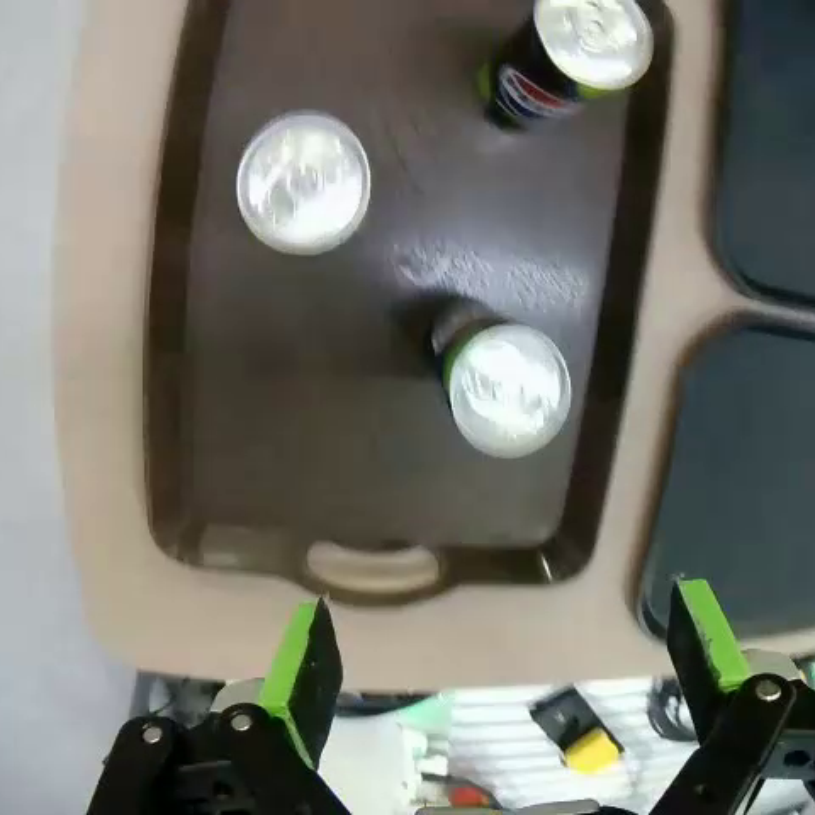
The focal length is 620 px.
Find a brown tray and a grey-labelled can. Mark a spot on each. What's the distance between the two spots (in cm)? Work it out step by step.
Brown tray: at (303, 432), depth ≈ 36.4 cm
Grey-labelled can: at (501, 369), depth ≈ 25.1 cm
Difference across the image ≈ 12.2 cm
Depth difference = 36.4 - 25.1 = 11.3 cm
Distance = sqrt(difference across the image^2 + depth difference^2) = sqrt(12.2^2 + 11.3^2) = 16.6 cm
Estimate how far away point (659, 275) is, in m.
0.382
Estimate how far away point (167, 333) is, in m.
0.320
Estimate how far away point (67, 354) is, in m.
0.321
